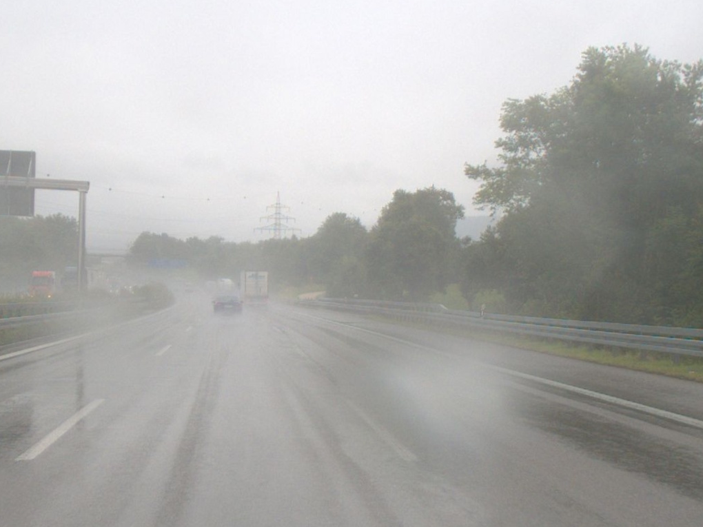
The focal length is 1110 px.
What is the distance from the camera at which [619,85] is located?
60.5 m

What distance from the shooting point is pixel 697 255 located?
1901 inches

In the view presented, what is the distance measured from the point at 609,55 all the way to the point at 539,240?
1308 centimetres

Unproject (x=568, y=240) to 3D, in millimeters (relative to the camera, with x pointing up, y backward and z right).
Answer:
(1469, -76170, 14532)

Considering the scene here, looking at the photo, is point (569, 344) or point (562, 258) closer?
point (569, 344)

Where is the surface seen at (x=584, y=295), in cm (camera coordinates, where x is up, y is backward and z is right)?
(-130, -4828, 989)

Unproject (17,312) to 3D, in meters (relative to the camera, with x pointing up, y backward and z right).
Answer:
(-1.56, -36.91, -11.29)

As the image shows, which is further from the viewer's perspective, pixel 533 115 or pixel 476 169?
pixel 476 169

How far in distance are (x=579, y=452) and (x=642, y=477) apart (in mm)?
1547

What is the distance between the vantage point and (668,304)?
54079mm

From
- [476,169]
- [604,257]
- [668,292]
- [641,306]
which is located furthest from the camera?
[476,169]

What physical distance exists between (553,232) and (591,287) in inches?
1134

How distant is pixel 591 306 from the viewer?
47.9 m

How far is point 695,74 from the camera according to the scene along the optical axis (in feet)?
217

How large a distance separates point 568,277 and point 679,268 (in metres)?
21.3

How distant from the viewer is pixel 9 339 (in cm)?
3162

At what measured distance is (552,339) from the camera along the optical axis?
34667 mm

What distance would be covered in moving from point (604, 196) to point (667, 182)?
5.44 meters

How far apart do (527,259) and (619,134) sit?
17785 millimetres

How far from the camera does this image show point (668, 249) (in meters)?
54.8

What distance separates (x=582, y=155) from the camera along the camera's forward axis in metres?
61.9

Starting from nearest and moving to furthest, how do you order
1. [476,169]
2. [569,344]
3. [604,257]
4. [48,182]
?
[569,344] < [604,257] < [48,182] < [476,169]

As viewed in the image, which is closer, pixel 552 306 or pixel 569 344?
pixel 569 344
